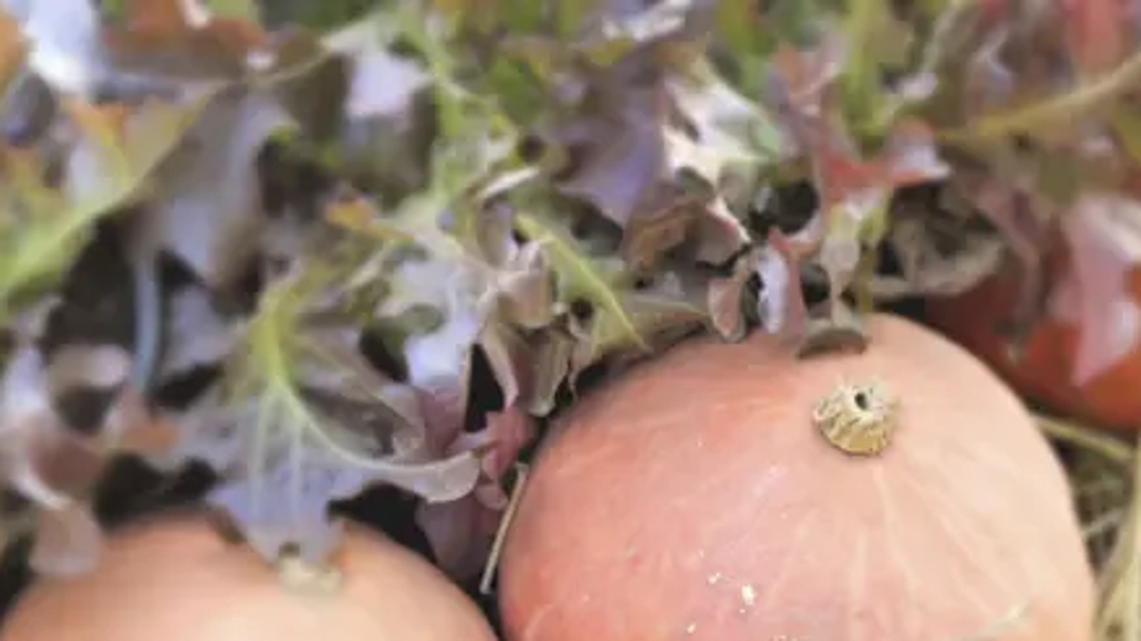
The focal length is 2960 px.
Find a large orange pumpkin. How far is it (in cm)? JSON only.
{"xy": [801, 603], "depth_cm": 112.0}
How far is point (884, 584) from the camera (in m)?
1.124
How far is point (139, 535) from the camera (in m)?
1.128
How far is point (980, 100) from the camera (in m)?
1.193
